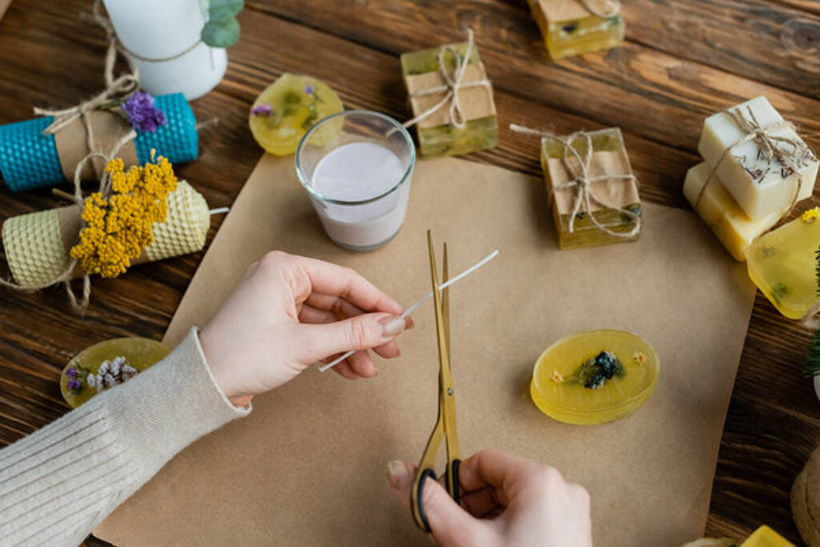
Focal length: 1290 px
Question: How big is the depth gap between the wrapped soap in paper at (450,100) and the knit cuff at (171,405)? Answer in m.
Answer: around 0.114 m

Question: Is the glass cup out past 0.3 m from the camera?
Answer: yes

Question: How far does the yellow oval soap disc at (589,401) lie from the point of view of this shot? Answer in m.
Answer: around 0.742 m

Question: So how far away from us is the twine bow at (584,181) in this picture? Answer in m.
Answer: around 0.785 m

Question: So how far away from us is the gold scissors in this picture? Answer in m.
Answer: around 0.710 m

